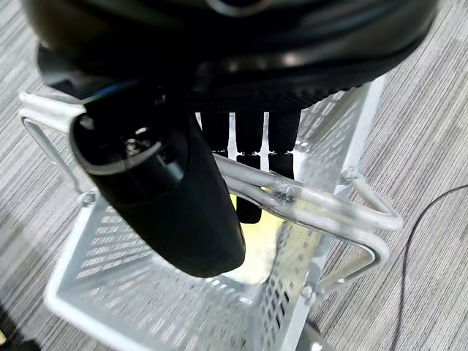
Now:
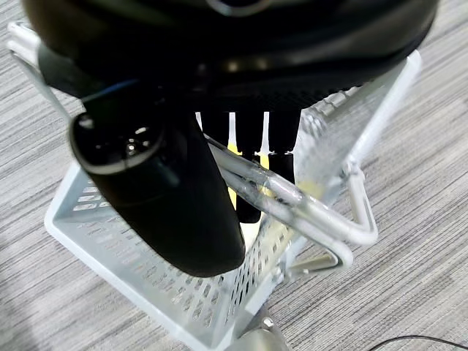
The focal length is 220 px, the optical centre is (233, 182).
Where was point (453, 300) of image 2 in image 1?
[448, 144]
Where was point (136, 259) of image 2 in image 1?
hidden
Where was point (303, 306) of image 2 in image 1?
hidden
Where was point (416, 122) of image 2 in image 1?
hidden
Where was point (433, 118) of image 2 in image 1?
hidden
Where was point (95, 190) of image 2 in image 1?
hidden
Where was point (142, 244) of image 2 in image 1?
hidden
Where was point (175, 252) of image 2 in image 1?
on the gripper
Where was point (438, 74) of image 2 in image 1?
out of view
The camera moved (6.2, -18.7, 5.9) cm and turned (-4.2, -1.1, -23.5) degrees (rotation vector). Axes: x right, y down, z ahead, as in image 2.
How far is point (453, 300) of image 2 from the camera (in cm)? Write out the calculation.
Same point in image 1: (448, 144)
Lens distortion: small
With the camera's turn undone = (448, 144) rotated by (4.2, 1.1, 23.5) degrees = (457, 219)
Shift in y = 219 - 300 = -81 px
Pixels from centre = 219 - 182 = 37 px
Depth = (focal length * move down - pixels from centre * move ahead) / shift = (220 * (-18.7) - 37 * 5.9) / (-81) = (-4114 - 218.3) / (-81) = -4332.3 / (-81) = 53.5 cm
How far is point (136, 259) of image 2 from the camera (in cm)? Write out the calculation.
Same point in image 1: hidden, so can't triangulate
Depth by eye ≈ 28.3 cm
